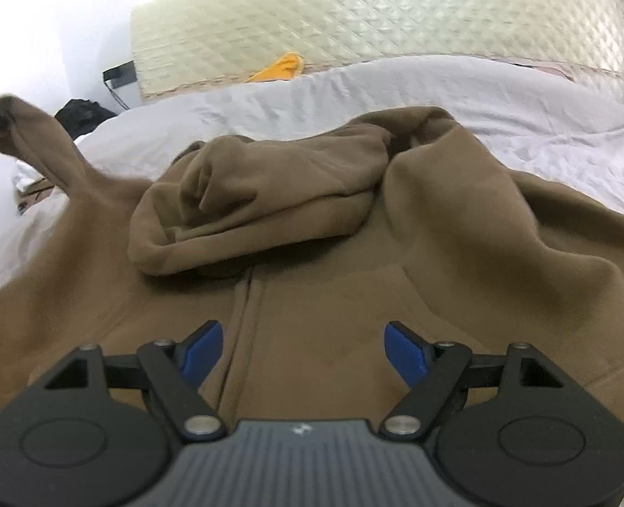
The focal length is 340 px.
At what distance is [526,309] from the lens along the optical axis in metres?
0.150

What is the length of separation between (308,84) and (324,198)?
0.461m

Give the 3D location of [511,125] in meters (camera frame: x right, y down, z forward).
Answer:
(0.383, -0.245, 0.535)

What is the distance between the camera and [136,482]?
1.53 inches

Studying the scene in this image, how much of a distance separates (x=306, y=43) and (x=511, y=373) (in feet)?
3.149

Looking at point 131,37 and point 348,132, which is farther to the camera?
point 131,37

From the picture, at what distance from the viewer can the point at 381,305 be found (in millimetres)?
229

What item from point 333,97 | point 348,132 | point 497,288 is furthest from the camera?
point 333,97

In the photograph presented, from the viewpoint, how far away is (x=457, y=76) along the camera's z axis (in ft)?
1.794

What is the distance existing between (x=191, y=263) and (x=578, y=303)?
0.266m

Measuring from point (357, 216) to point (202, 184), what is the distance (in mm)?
145

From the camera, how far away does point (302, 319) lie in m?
0.232

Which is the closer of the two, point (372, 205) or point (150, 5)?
point (372, 205)

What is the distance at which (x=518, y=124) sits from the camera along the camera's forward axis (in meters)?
0.532

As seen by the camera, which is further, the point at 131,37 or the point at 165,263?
the point at 131,37

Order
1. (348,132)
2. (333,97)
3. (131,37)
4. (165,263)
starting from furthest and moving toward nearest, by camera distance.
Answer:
(131,37) → (333,97) → (348,132) → (165,263)

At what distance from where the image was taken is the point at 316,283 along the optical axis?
263mm

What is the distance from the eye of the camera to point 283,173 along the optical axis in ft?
0.889

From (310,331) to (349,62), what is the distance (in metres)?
0.834

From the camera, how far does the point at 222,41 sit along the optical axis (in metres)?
0.836

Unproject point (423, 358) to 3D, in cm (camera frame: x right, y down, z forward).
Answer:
(3.5, 3.3, 9.8)

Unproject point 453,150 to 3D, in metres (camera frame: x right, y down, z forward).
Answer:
(0.106, -0.077, 0.231)

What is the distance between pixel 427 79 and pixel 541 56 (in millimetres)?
501
